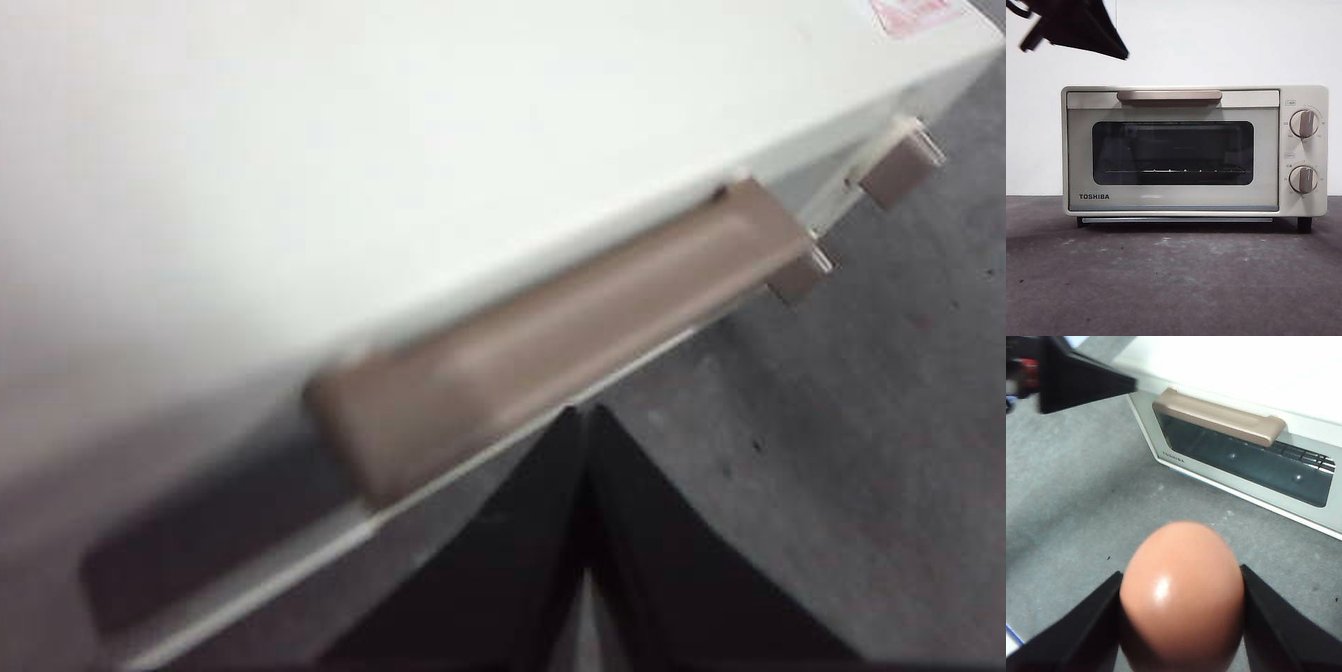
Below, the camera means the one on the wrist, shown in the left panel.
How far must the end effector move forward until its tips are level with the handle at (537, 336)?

5.4 centimeters.

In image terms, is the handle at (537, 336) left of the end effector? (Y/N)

Y.

